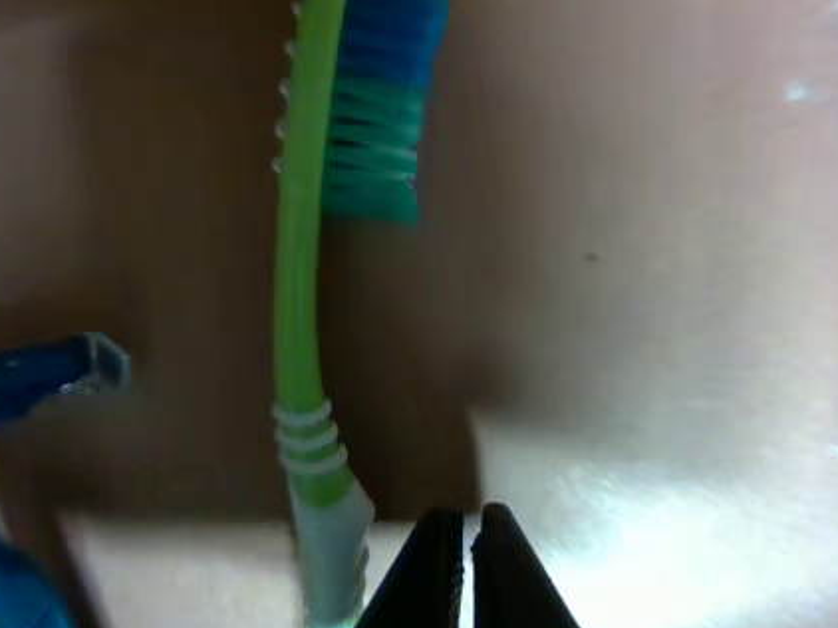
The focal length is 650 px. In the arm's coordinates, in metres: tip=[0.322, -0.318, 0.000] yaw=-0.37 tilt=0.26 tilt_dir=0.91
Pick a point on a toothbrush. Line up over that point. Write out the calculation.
Toothbrush: pixel (372, 26)
Spot straight below the gripper: (443, 509)
Offset right in the picture ≈ -0.010 m
Offset up in the picture ≈ 0.071 m
Picture right, in the arm's axes = (cos(yaw), sin(yaw)) = (cos(-0.37), sin(-0.37)) = (0.932, -0.362)
Picture up, in the arm's axes = (-sin(yaw), cos(yaw)) = (0.362, 0.932)
Move = offset right * picture right + offset up * picture up = -0.010 * (0.932, -0.362) + 0.071 * (0.362, 0.932) = (0.016, 0.070) m
New position = tip + move = (0.322, -0.318) + (0.016, 0.070) = (0.338, -0.248) m
Length of the move = sqrt(0.016^2 + 0.070^2) = 0.072 m
Lined up before moving (within 0.02 m)? 0.072 >= 0.02, so no
